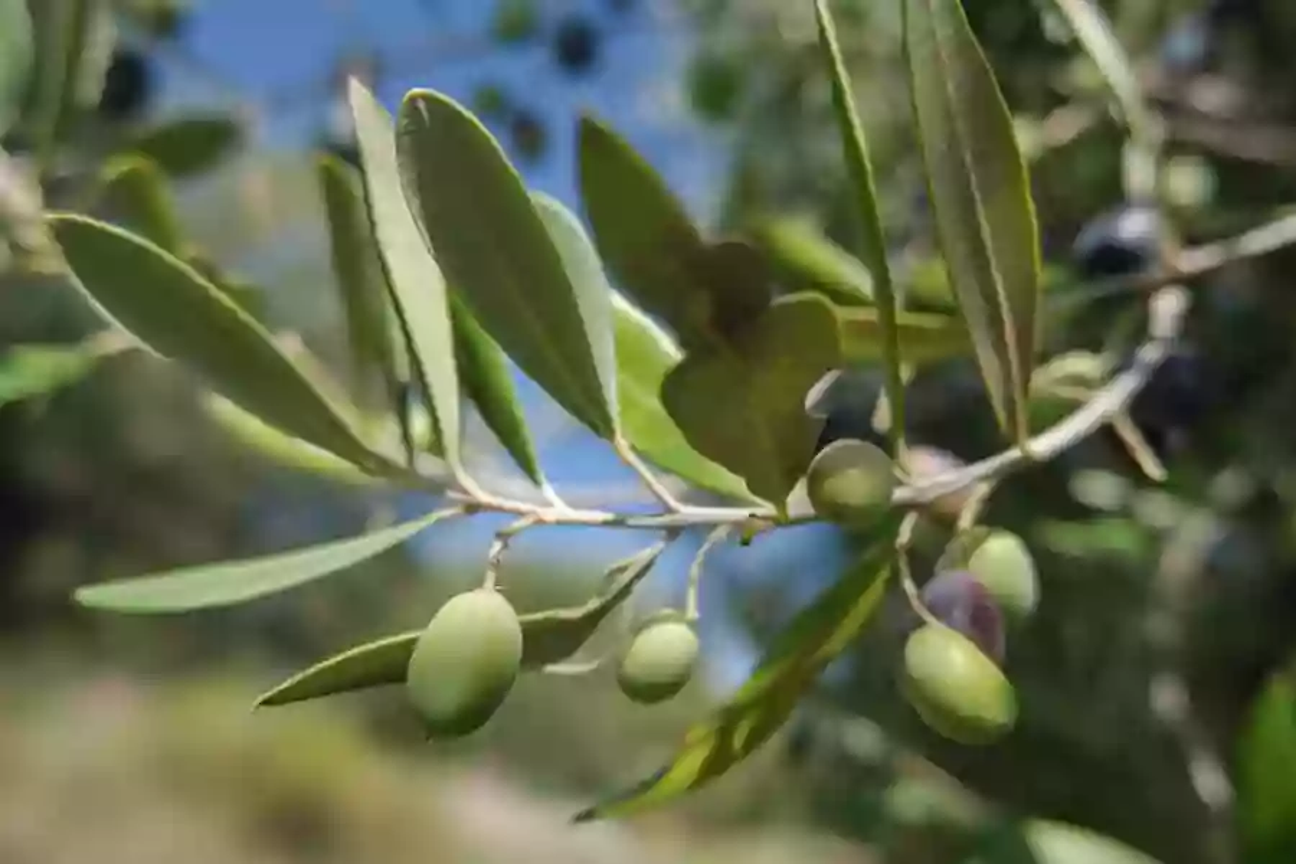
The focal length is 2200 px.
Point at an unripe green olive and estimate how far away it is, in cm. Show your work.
Pixel: (465, 663)
Edge pixels: (434, 736), (494, 591)
Apparent size = √((494 − 434)² + (736 − 591)²) = 157 px
Real size ≈ 1.9 cm
Distance = focal length × real size ÷ apparent size = 2200 × 1.9 ÷ 157 = 26.6 cm
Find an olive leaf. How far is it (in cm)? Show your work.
Pixel: (536, 640)
Edge pixels: (257, 703), (663, 550)
Apparent size = √((663 − 257)² + (703 − 550)²) = 434 px
Real size ≈ 5.8 cm
Distance = focal length × real size ÷ apparent size = 2200 × 5.8 ÷ 434 = 29.4 cm
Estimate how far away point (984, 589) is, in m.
0.294
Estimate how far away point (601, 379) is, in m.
0.295
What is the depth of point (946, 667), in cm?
26.6
